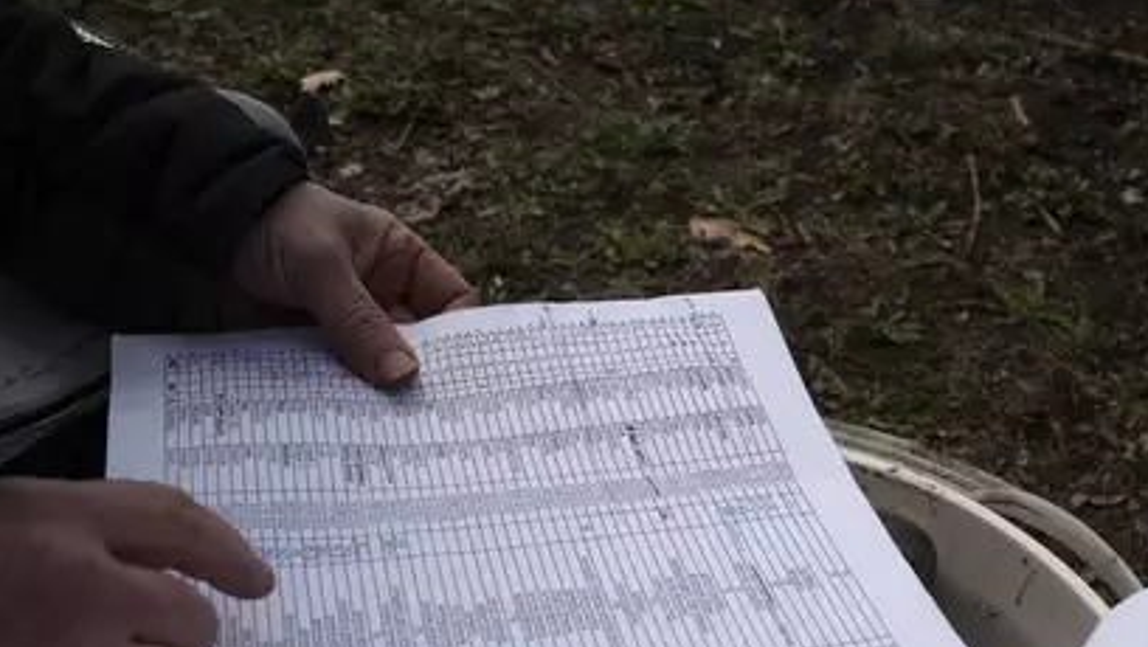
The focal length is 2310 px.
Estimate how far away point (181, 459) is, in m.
0.966
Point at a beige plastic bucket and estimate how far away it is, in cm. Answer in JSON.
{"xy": [994, 561], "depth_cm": 106.6}
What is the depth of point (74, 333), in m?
0.997
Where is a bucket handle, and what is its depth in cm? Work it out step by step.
Position in the image: (1008, 507)
Opposite edges: (831, 420), (1143, 586)
Span in pixels = sqrt((1143 - 831)^2 + (586 - 420)^2) = 353 px
True span ≈ 17.1 cm
Depth = focal length * true span / span in pixels = 2310 * 17.1 / 353 = 111.9 cm
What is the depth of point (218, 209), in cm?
100.1
